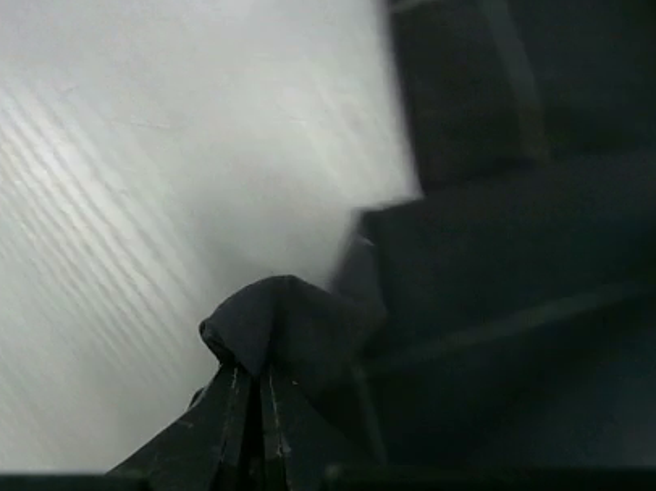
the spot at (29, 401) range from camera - 0.170 m.
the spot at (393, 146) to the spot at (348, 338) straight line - 0.054 m.
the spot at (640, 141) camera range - 0.178 m.
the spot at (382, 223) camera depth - 0.177 m.
